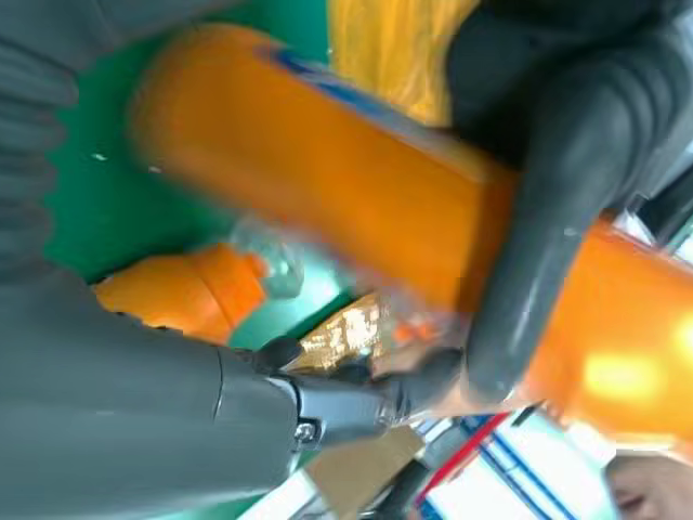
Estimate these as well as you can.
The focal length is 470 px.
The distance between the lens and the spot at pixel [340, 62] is 11 in.
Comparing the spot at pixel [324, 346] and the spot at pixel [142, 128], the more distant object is the spot at pixel [324, 346].
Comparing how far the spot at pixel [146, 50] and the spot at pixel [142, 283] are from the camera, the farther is the spot at pixel [142, 283].
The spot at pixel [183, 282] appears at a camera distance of 11 in.
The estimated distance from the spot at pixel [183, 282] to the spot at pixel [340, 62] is 6 in.
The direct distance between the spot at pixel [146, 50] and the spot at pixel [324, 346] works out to 14 in.
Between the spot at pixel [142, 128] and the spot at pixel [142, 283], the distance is 3 in.
